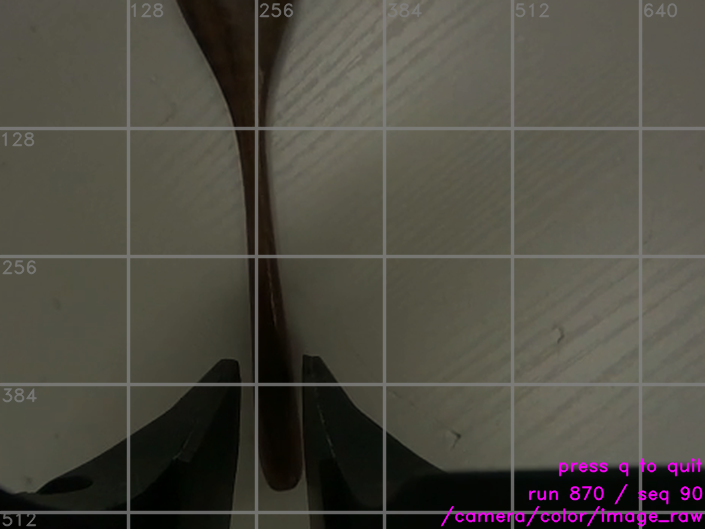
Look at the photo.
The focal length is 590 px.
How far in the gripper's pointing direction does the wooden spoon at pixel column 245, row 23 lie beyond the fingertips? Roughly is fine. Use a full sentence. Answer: The axial distance from the jaws to the wooden spoon at pixel column 245, row 23 is 0.05 m.
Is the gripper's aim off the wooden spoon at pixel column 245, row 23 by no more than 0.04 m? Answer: no
